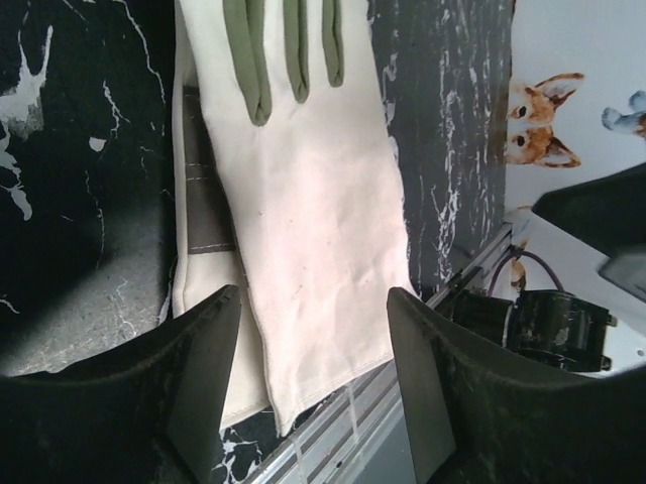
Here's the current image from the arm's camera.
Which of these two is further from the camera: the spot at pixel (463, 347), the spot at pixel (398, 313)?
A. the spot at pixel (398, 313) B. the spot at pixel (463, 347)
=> A.
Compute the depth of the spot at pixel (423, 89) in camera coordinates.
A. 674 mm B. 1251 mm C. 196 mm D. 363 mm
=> D.
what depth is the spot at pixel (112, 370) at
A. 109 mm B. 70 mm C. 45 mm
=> B.
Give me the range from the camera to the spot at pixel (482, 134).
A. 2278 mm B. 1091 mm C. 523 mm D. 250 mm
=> C.
